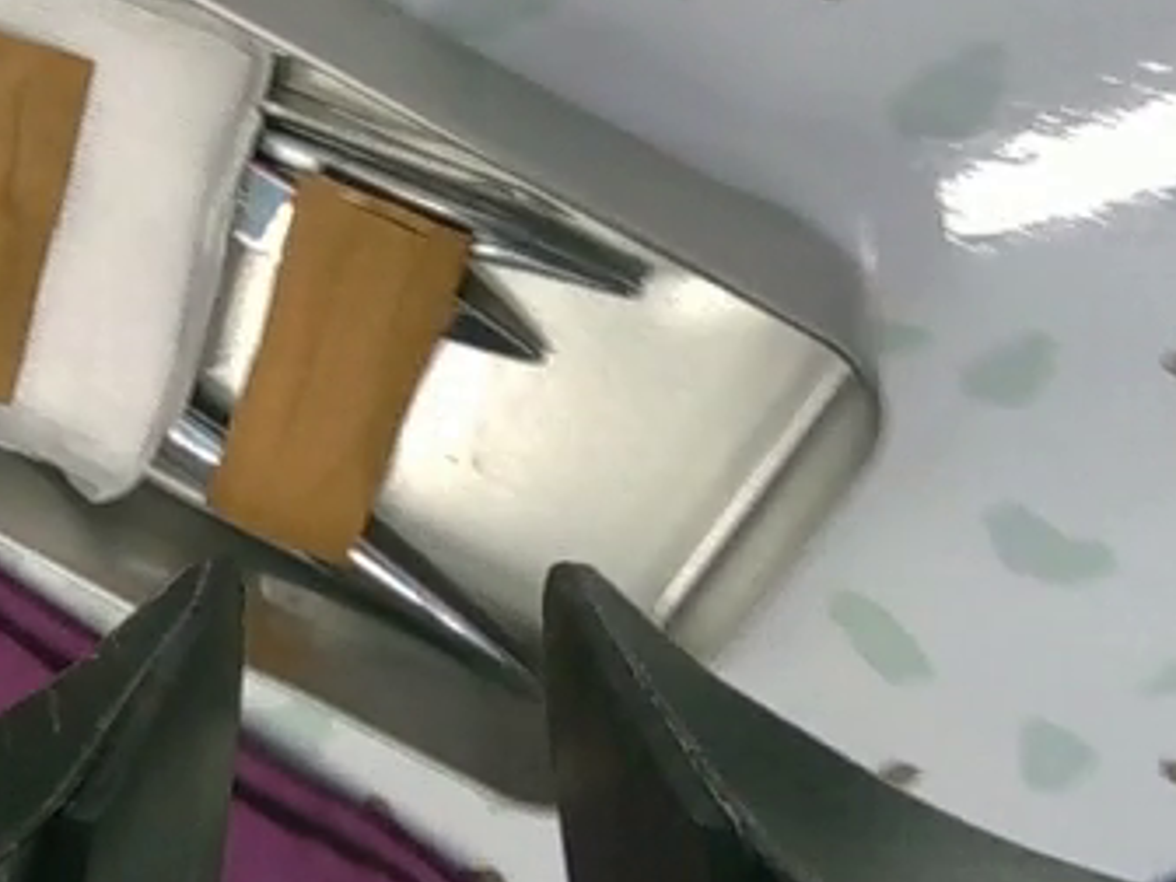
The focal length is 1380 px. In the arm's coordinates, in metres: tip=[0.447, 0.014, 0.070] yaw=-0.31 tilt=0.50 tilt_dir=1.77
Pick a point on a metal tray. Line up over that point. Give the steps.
Metal tray: at (698, 418)
Where the gripper would land: (497, 388)
Offset right in the image: about 0.029 m
Offset up in the image: about -0.001 m
Image right, in the arm's axes = (cos(yaw), sin(yaw)) = (cos(-0.31), sin(-0.31)) = (0.952, -0.305)
Image up, in the arm's axes = (-sin(yaw), cos(yaw)) = (0.305, 0.952)
Move = offset right * image right + offset up * image up = 0.029 * (0.952, -0.305) + (-0.001) * (0.305, 0.952) = (0.027, -0.010) m
Target = tip + move = (0.447, 0.014) + (0.027, -0.010) = (0.474, 0.004) m
Length of the move = sqrt(0.027^2 + (-0.010)^2) = 0.029 m
Lined up before moving (within 0.02 m)? 0.029 >= 0.02, so no
